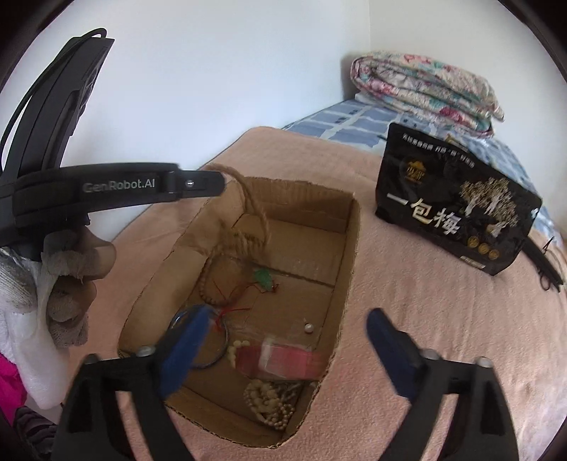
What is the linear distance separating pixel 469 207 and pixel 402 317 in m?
0.17

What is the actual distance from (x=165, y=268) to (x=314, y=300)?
16.0 cm

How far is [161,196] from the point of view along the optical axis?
0.275 feet

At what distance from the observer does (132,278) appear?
0.26m

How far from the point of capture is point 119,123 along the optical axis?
0.25 m

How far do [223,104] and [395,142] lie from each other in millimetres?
396

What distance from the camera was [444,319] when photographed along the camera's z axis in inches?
7.57

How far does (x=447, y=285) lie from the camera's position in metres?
0.22

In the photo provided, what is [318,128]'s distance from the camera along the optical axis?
0.59 metres

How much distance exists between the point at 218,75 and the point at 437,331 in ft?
1.96

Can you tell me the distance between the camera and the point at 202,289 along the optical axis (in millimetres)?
241

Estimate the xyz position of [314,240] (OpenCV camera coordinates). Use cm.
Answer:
(3.6, -0.7, 27.6)

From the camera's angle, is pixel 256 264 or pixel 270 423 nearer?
pixel 270 423

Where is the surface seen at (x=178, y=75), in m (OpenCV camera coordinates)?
(-0.208, -0.332, 0.287)

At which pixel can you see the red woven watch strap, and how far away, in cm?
[280, 362], 18.3 cm

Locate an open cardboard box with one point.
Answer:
[351,241]

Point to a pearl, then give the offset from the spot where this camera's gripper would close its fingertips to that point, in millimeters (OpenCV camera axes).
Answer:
(309, 328), offset (23, 45, 75)

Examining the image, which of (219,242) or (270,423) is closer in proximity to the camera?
(270,423)

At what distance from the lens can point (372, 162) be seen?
40.8cm

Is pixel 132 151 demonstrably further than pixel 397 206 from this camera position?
Yes
